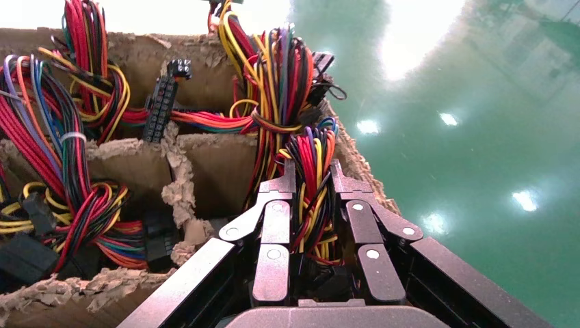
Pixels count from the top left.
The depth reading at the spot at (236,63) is 9.2 in.
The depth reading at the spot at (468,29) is 123.0 in.
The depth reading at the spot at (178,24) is 27.9 in.
